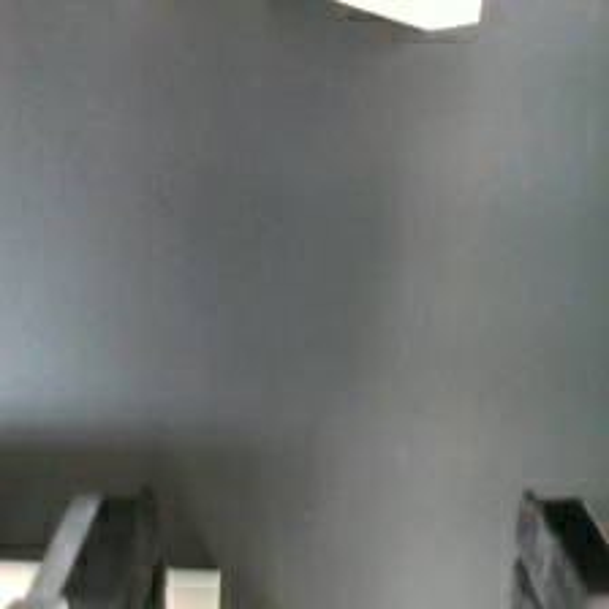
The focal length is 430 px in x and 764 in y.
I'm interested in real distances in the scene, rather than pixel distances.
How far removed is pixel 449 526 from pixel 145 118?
0.416ft

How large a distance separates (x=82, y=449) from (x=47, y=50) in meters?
0.07

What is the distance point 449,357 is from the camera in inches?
5.68

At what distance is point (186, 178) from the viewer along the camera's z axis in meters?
0.12

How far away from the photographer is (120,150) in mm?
121

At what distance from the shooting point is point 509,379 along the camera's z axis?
148mm

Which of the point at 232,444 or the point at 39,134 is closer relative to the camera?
the point at 39,134

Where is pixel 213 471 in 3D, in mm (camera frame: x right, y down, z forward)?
(-31, 32, 140)

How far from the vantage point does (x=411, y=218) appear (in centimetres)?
13.5

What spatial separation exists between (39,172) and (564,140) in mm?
157

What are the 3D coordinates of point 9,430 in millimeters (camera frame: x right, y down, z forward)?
(-90, 22, 129)

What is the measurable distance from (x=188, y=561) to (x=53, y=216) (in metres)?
0.07

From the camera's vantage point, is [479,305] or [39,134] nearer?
[39,134]

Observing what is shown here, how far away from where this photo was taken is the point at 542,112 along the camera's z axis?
0.13 meters

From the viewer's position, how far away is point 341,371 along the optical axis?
14.0cm

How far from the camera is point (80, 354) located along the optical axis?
5.08 inches

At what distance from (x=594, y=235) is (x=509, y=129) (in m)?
0.04

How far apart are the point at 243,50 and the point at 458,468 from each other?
4.19 inches

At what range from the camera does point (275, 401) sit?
0.14m

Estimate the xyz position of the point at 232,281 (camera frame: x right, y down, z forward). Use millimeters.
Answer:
(-23, -3, 131)
